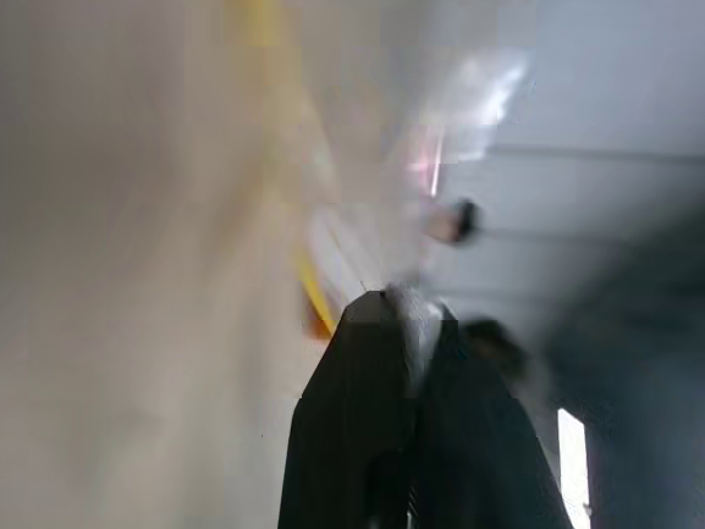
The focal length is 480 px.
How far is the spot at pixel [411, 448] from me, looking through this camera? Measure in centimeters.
6.3

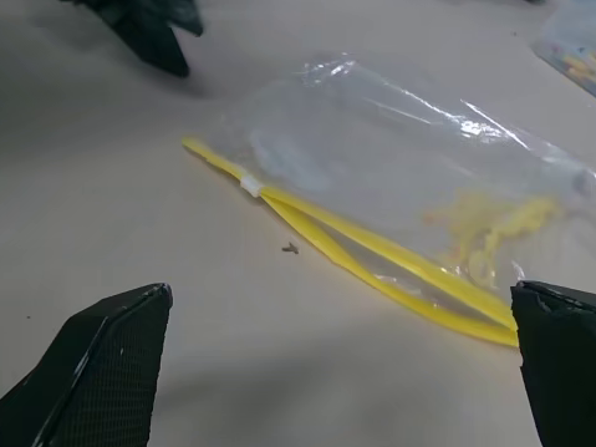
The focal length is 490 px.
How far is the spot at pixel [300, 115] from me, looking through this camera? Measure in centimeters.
29.4

